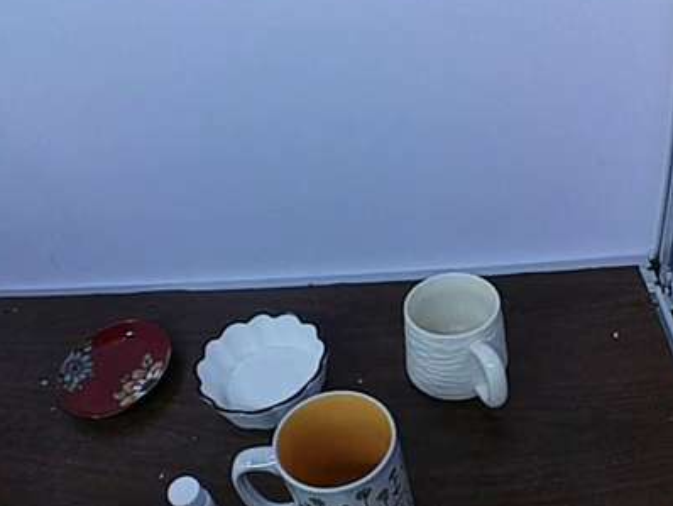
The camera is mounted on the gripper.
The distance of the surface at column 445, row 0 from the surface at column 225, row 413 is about 460 millimeters.
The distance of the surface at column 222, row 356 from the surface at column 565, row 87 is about 468 millimeters.
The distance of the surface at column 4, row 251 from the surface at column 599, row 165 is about 886 millimeters.
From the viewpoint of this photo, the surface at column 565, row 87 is 562 millimeters away.
